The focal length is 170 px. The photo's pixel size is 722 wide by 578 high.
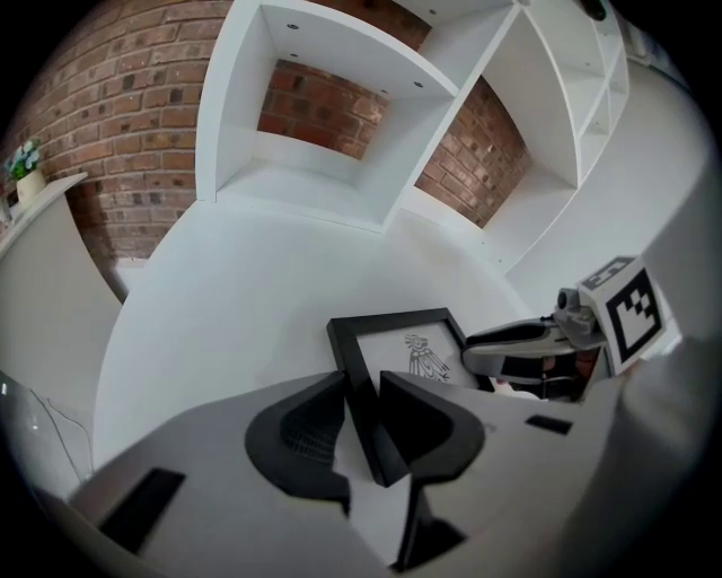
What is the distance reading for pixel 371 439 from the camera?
3.73 inches

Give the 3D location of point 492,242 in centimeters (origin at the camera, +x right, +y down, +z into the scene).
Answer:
(62.7, -22.2, 68.4)

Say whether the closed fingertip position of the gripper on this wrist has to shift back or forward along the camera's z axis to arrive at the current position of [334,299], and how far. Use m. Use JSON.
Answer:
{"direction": "forward", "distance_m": 0.049}

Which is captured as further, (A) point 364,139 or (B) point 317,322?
(A) point 364,139

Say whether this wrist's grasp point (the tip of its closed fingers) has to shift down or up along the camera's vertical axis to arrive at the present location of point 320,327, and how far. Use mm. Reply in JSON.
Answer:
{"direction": "up", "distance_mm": 21}

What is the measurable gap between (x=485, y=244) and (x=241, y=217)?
3.074 feet

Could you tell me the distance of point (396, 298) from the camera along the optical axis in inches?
7.68

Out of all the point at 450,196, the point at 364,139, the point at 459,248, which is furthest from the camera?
the point at 450,196

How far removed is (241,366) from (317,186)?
32.6 cm

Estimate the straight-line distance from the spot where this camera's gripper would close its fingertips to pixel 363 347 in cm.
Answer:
2.4

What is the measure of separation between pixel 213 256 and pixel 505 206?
1.01 meters

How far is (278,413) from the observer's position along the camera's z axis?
0.180 feet

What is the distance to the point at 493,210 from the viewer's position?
2.499 ft

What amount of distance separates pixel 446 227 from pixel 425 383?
0.71 meters

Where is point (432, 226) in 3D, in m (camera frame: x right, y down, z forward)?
(0.242, -0.212, 0.537)

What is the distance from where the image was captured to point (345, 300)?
0.16 meters

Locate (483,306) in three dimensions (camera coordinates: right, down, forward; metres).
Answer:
(0.250, 0.037, 0.305)

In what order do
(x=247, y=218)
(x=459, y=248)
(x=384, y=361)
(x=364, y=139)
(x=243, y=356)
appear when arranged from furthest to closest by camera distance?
1. (x=459, y=248)
2. (x=364, y=139)
3. (x=247, y=218)
4. (x=384, y=361)
5. (x=243, y=356)

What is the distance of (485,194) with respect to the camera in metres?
0.66

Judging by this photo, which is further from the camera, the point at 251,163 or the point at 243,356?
the point at 251,163

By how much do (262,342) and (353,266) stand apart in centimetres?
12.9

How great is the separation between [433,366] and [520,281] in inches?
30.29

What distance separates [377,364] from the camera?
0.434 ft

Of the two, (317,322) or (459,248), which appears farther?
(459,248)

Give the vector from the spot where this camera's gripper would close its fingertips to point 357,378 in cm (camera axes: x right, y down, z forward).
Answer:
(-1.1, 1.1, 0.2)

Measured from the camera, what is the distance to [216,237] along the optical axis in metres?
0.14

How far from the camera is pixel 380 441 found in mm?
96
